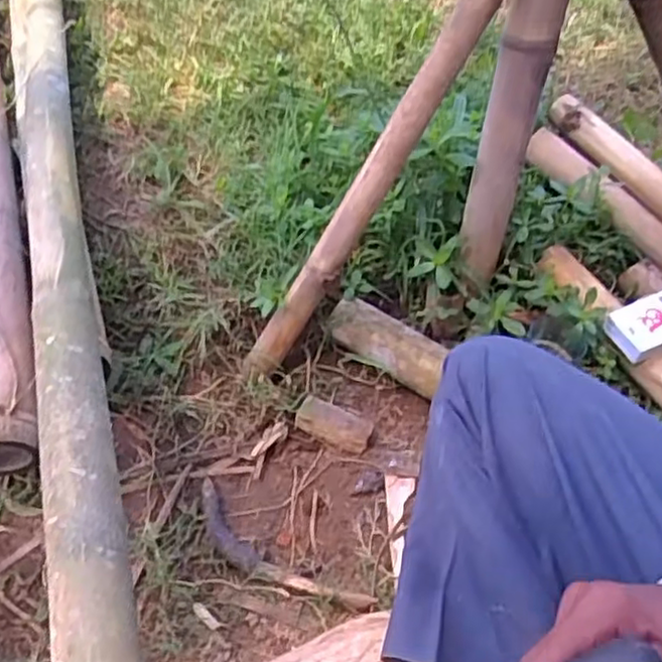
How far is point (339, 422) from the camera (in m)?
0.796
